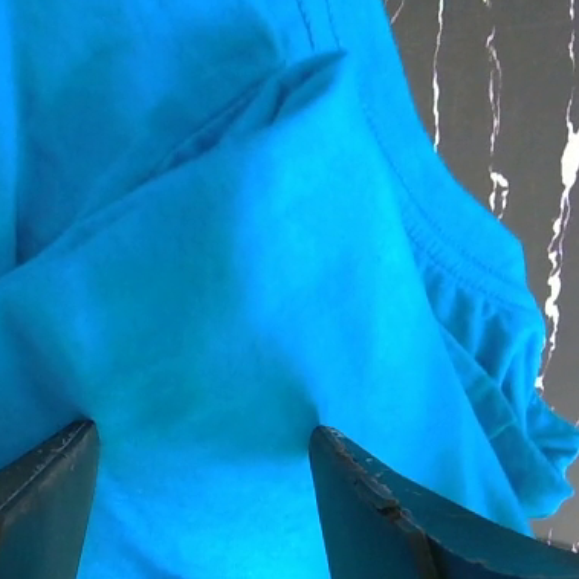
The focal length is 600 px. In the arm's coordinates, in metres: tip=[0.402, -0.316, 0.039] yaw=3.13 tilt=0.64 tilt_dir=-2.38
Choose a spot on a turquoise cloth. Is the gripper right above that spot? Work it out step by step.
Turquoise cloth: pixel (164, 214)
Going straight down, the gripper lands at: (197, 432)
Gap right in the picture: about -0.007 m
Gap up in the picture: about 0.055 m
Picture right, in the arm's axes = (cos(yaw), sin(yaw)) = (cos(3.13), sin(3.13)) = (-1.000, 0.012)
Picture up, in the arm's axes = (-sin(yaw), cos(yaw)) = (-0.012, -1.000)
Move = gap right * picture right + gap up * picture up = -0.007 * (-1.000, 0.012) + 0.055 * (-0.012, -1.000) = (0.006, -0.055) m
Goal = tip + move = (0.402, -0.316) + (0.006, -0.055) = (0.408, -0.371) m
Length of the move = sqrt(0.006^2 + (-0.055)^2) = 0.055 m
Lined up (within 0.02 m)? 0.055 >= 0.02, so no
